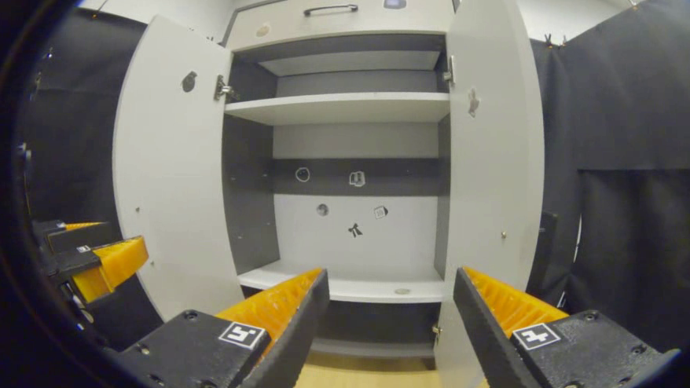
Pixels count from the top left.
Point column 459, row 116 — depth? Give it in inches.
13.5 inches.

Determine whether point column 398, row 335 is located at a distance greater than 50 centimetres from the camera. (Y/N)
Y

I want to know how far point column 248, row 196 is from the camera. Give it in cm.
Point column 248, row 196 sits about 64.8 centimetres away.

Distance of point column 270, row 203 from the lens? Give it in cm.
Approximately 79.1 centimetres.

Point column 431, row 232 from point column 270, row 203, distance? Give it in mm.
My estimate is 523 millimetres.

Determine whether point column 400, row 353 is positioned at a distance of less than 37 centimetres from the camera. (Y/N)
N

